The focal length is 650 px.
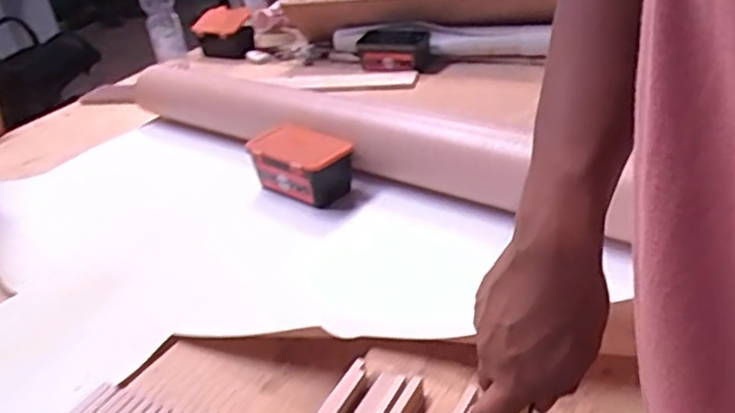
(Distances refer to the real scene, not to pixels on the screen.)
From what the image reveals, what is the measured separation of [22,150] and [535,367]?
1118 mm

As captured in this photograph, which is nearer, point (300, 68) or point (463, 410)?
point (463, 410)

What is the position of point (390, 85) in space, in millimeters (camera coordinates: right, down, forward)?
(44, -230, 1246)

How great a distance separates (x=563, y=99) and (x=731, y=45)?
19.8 centimetres

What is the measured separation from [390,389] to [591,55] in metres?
0.315

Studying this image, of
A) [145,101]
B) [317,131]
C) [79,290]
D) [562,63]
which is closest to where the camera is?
[562,63]

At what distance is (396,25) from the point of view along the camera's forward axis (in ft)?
4.468

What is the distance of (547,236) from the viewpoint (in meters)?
0.383

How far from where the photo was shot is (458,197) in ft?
2.839

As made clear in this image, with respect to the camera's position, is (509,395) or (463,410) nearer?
(509,395)

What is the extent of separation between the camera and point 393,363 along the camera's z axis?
0.597m

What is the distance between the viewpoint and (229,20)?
1567mm

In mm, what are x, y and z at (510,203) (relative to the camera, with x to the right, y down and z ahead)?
(189, -4, 867)

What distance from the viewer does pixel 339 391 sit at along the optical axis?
0.554 metres

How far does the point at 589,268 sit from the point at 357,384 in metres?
0.250

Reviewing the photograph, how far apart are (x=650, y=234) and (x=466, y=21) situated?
113.1 centimetres

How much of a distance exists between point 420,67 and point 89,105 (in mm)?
687

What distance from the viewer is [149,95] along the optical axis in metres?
1.302

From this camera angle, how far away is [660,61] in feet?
0.764

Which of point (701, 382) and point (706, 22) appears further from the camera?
point (701, 382)

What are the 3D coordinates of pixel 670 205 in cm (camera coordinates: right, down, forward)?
(11.1, 0.0, 24.1)

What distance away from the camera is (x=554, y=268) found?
384 millimetres

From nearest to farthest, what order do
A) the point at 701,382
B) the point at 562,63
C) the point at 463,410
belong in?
1. the point at 701,382
2. the point at 562,63
3. the point at 463,410
